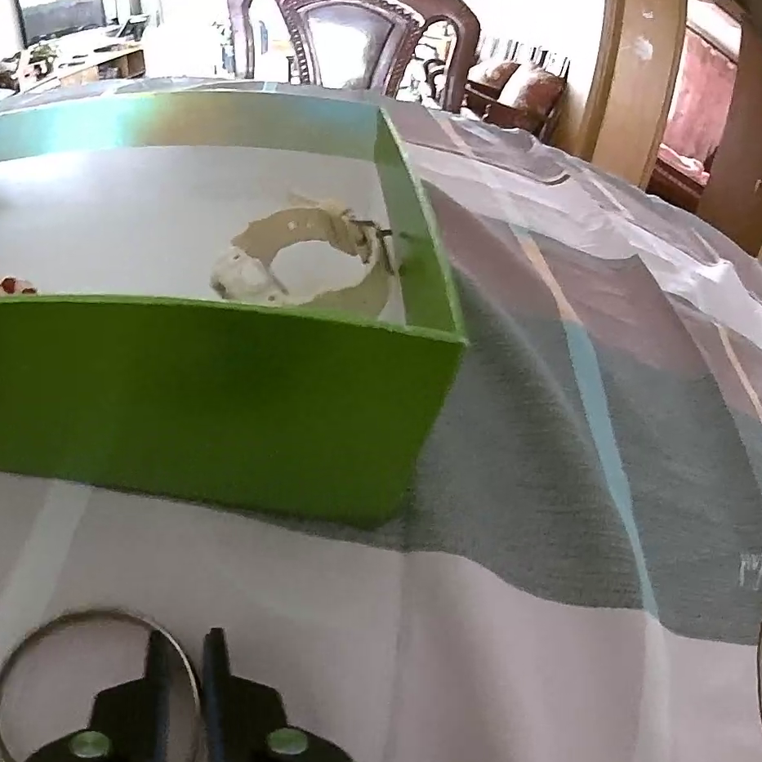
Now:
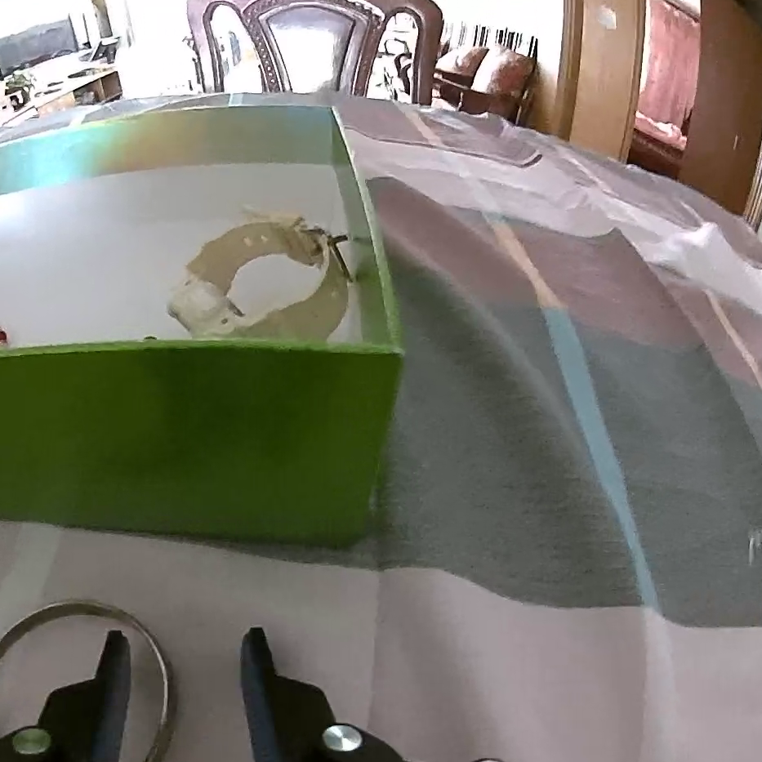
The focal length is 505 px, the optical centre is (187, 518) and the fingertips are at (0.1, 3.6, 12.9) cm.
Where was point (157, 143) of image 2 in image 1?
[199, 120]
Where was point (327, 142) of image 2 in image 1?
[371, 138]
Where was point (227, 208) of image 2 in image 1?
[273, 191]
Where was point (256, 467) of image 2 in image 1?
[303, 439]
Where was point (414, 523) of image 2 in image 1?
[439, 509]
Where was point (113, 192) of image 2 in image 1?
[152, 164]
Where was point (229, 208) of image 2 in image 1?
[276, 191]
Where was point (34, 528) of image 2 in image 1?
[61, 485]
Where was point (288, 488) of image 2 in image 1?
[331, 463]
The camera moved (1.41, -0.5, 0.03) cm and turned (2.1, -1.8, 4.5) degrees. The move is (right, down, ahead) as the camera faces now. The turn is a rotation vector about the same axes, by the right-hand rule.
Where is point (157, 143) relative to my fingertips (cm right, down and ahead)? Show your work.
Same point in image 1: (199, 120)
Lens distortion: too large to triangulate
Depth ~ 21.2 cm
Right of the camera ~ -1.6 cm
Down from the camera ~ -19.8 cm
From the fingertips = (right, down, depth) - fingertips = (-1.6, -19.8, 21.2) - (0.1, 3.6, 12.9) = (-1.7, -23.4, 8.3) cm
Is that point where the fingertips would close? no
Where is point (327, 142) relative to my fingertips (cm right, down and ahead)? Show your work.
Same point in image 1: (371, 138)
Lens distortion: too large to triangulate
Depth ~ 19.6 cm
Right of the camera ~ 7.1 cm
Down from the camera ~ -19.1 cm
From the fingertips = (right, down, depth) - fingertips = (7.1, -19.1, 19.6) - (0.1, 3.6, 12.9) = (7.0, -22.7, 6.7) cm
Is that point where the fingertips would close? no
